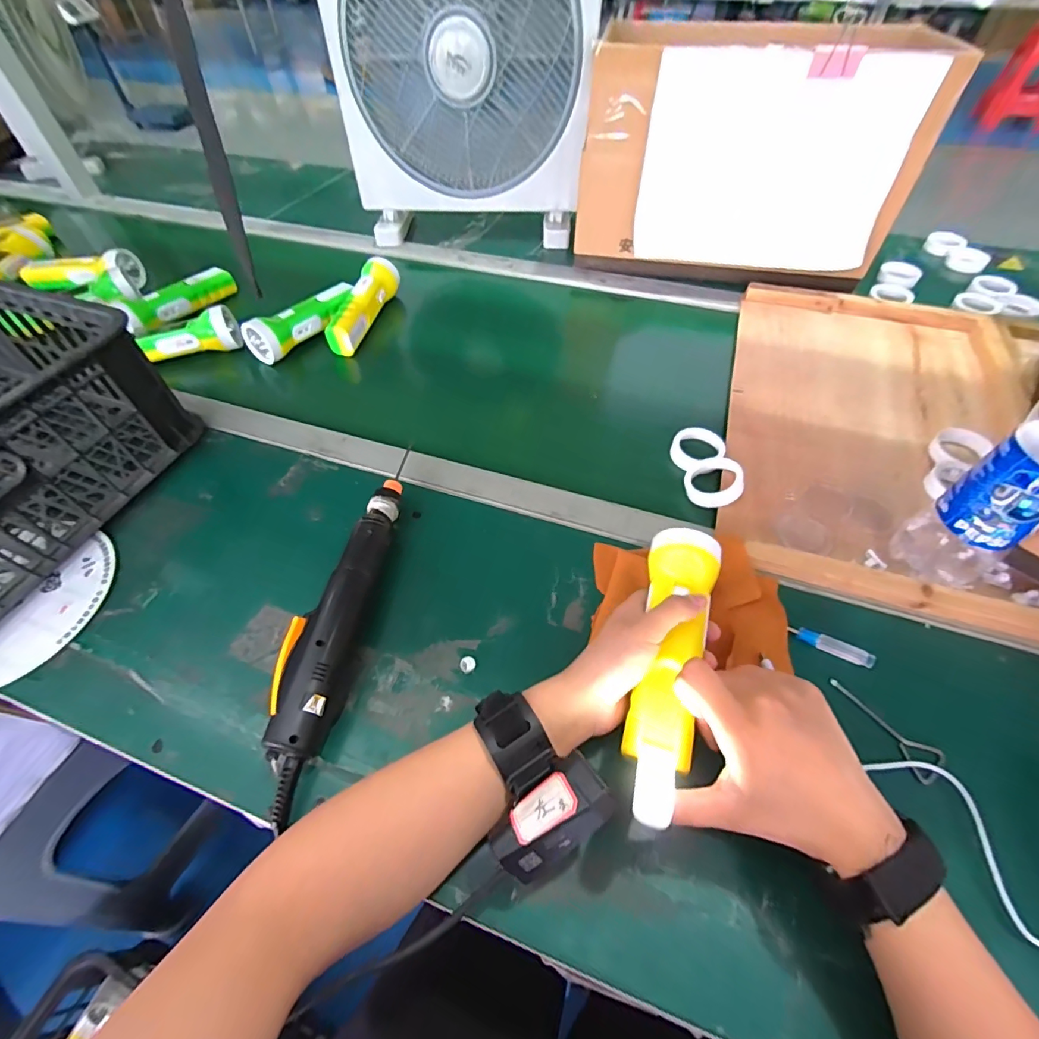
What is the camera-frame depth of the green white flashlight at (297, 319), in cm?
65.2
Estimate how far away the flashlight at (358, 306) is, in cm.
67.7
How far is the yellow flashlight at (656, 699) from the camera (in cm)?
32.1
